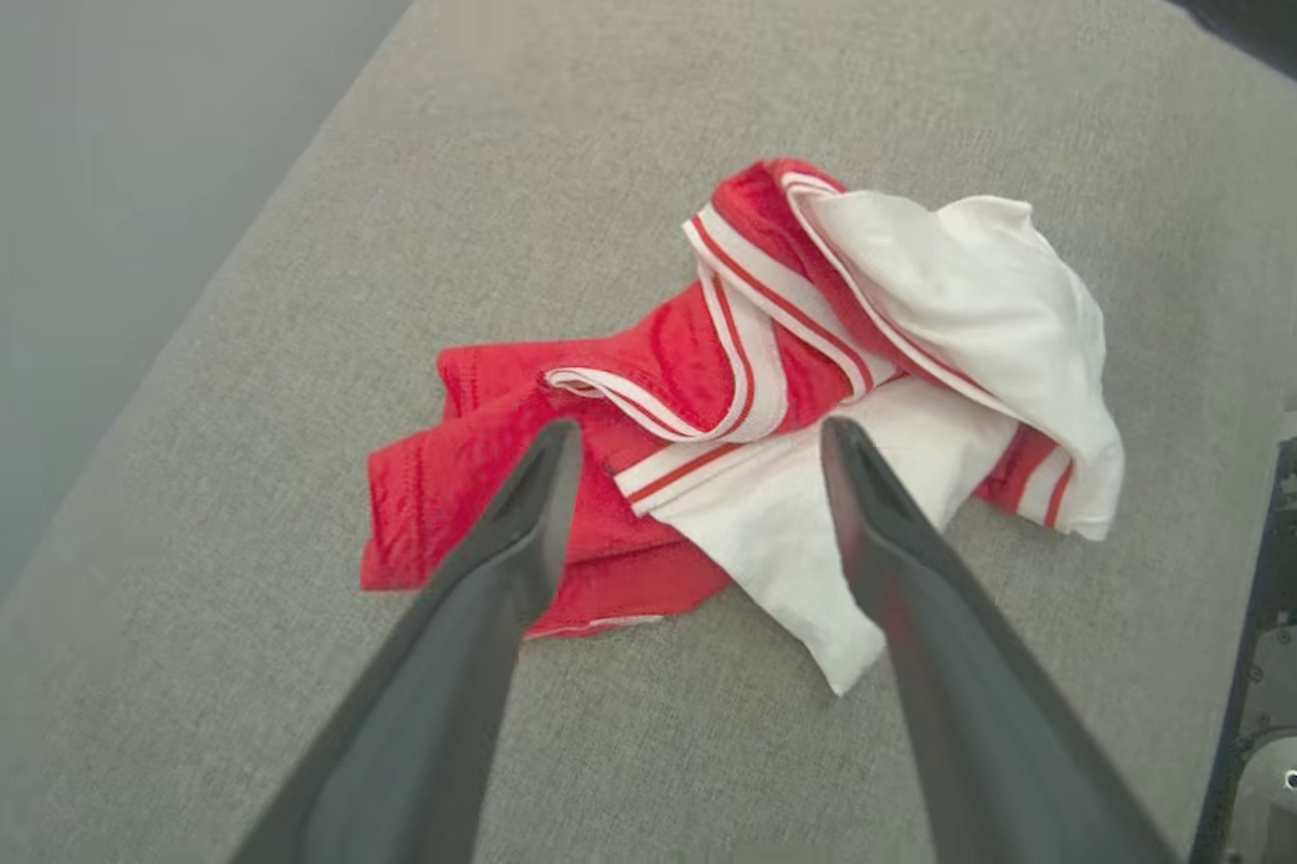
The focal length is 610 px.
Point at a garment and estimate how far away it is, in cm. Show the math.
Pixel: (753, 342)
Edge pixels: (438, 357), (1120, 482)
Apparent size = sqrt((1120 - 438)^2 + (482 - 357)^2) = 693 px
True size ≈ 24.7 cm
Depth = focal length * true size / apparent size = 610 * 24.7 / 693 = 21.7 cm
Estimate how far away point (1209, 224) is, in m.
0.258
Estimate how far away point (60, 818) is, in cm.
22.0
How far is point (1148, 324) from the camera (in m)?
0.246
